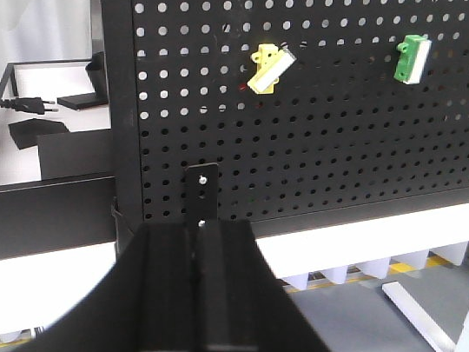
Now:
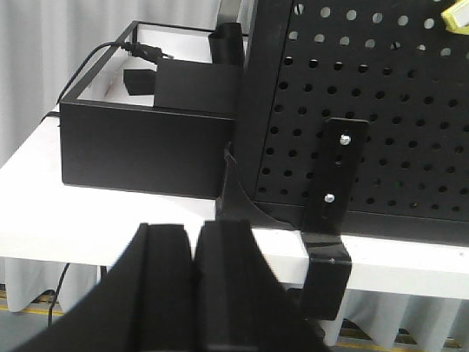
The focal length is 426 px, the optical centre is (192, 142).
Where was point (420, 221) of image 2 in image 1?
[273, 221]
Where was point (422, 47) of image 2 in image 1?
[242, 104]
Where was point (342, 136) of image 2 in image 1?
[200, 178]
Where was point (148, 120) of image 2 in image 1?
[40, 194]
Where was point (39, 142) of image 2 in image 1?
out of view
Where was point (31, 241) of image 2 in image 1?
out of view
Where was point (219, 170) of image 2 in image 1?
[112, 218]
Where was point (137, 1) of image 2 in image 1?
[7, 28]
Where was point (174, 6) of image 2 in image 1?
[47, 27]
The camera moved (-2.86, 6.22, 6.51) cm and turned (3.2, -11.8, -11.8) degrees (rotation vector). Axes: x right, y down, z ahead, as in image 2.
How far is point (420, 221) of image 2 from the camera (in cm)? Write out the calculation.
In image 1: (273, 221)
Lens distortion: small
With the camera's turn undone = (273, 221) rotated by (-3.2, 11.8, 11.8) degrees = (348, 277)
Disparity in x = 348 − 420 = -72 px
Pixels from centre = 348 − 192 = 156 px
Depth = (focal length × move right − pixels from centre × move ahead) ÷ disparity = (426 × (-2.86) − 156 × 6.51) ÷ (-72) = (-1218.36 − 1015.56) ÷ (-72) = -2233.92 ÷ (-72) = 31.0 cm
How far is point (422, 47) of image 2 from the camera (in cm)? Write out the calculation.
In image 1: (242, 104)
Lens distortion: small
With the camera's turn undone = (242, 104) rotated by (-3.2, 11.8, 11.8) degrees = (338, 147)
Disparity in y = 147 − 47 = 100 px
Pixels from centre = 147 − 142 = 5 px
Depth = (focal length × move down − pixels from centre × move ahead) ÷ disparity = (426 × 6.22 − 5 × 6.51) ÷ 100 = (2649.72 − 32.55) ÷ 100 = 2617.17 ÷ 100 = 26.2 cm
